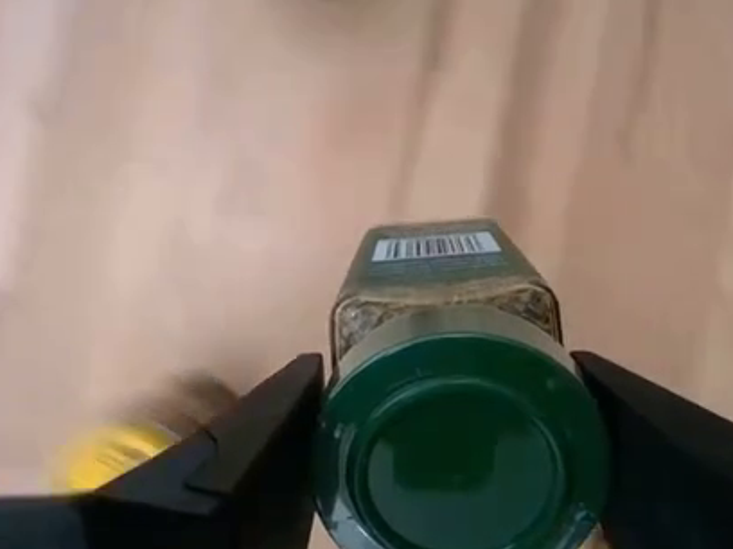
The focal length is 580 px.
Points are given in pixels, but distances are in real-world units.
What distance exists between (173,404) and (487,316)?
24.9 cm

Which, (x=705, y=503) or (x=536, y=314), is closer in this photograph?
(x=705, y=503)

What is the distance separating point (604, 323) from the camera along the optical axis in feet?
1.037

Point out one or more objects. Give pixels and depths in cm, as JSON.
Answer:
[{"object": "green-lidded jar", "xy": [457, 413], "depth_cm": 8.1}]

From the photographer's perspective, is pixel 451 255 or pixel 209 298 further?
pixel 209 298

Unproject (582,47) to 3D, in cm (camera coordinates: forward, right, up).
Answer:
(31.6, 11.9, 12.5)

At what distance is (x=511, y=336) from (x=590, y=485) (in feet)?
0.081

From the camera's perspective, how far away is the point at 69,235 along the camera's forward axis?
30.3 centimetres

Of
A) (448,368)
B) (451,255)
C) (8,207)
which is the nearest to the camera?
(448,368)

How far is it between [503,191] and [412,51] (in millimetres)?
89

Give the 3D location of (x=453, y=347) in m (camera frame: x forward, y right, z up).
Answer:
(0.081, 0.012, -0.010)

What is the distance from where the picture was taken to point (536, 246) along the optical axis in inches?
12.39

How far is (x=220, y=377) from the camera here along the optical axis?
0.306 meters

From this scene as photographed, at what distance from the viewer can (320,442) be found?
0.084m

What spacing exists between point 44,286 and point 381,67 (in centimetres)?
20.9

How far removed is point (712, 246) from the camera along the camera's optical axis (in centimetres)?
31.9

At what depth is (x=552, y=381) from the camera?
0.080 meters

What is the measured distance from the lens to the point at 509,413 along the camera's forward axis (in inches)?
3.18
